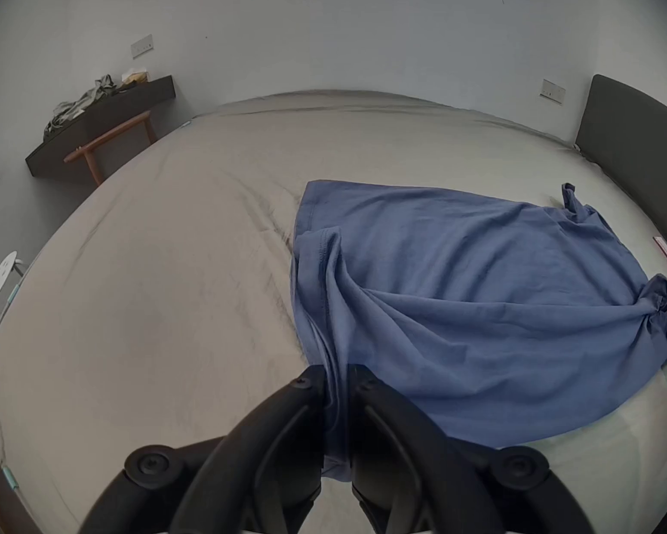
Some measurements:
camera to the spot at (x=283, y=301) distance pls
about 22.8 centimetres

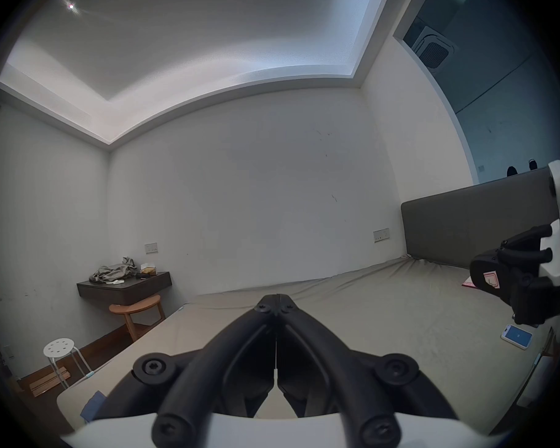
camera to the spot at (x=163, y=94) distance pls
about 134.5 centimetres

